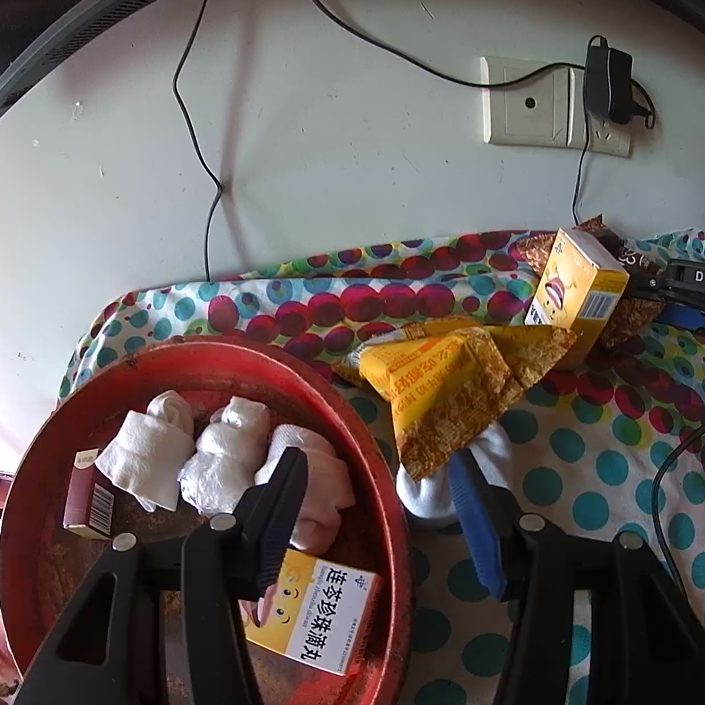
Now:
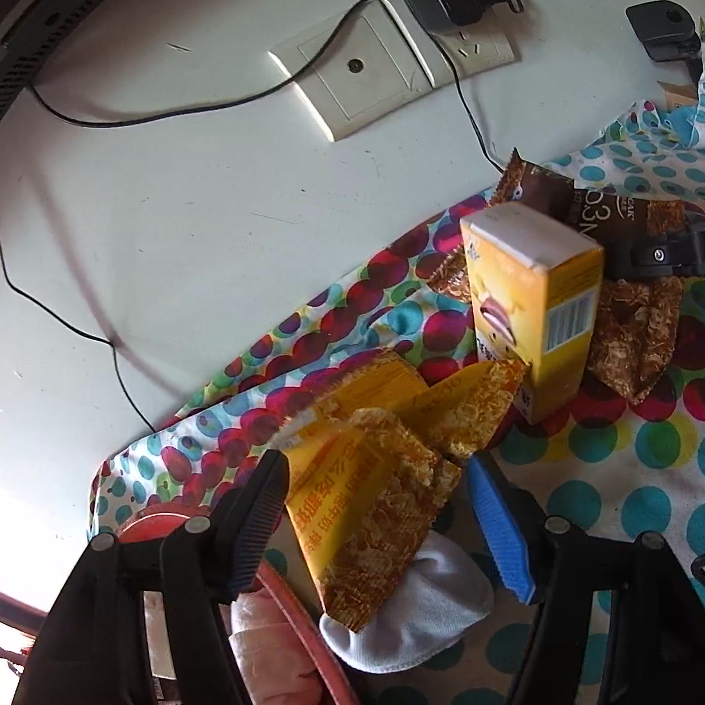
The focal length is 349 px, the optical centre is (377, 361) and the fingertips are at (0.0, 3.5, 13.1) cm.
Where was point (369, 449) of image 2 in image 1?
[467, 350]
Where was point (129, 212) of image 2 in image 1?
[311, 96]
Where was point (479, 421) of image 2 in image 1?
[542, 359]
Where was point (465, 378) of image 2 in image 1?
[535, 331]
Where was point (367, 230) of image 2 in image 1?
[468, 212]
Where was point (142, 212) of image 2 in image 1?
[323, 103]
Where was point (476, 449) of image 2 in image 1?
[537, 376]
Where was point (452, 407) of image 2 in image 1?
[524, 345]
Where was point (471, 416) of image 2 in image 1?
[536, 355]
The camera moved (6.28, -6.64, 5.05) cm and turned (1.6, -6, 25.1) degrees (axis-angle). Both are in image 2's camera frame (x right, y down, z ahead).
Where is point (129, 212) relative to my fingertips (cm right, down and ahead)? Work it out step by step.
Same point in image 1: (311, 96)
Lens distortion: too large to triangulate
Estimated depth ≈ 18.6 cm
Right of the camera ≈ -17.7 cm
Down from the camera ≈ -10.7 cm
From the fingertips = (right, down, depth) - fingertips = (-17.7, -10.7, 18.6) - (0.0, 3.5, 13.1) = (-17.7, -14.2, 5.5) cm
Between the fingers? no
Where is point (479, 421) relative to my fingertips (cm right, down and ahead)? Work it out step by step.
Same point in image 1: (542, 359)
Lens distortion: too large to triangulate
Estimated depth ≈ 12.3 cm
Right of the camera ≈ 3.8 cm
Down from the camera ≈ 2.2 cm
From the fingertips = (right, down, depth) - fingertips = (3.8, 2.2, 12.3) - (0.0, 3.5, 13.1) = (3.8, -1.3, -0.8) cm
Between the fingers? maybe
